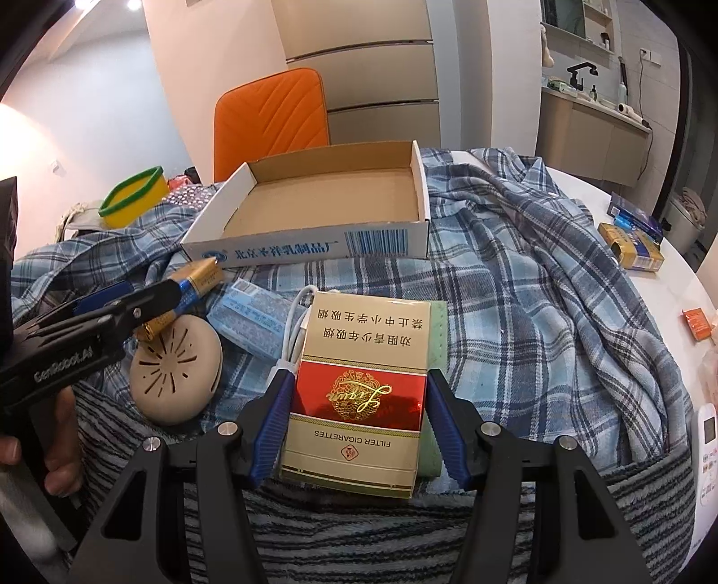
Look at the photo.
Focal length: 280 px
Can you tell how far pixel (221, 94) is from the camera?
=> 108.8 centimeters
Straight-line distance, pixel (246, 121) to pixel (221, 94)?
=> 104.3 centimeters
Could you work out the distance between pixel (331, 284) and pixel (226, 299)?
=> 8.4 centimeters
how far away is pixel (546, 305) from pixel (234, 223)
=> 33.6 centimeters
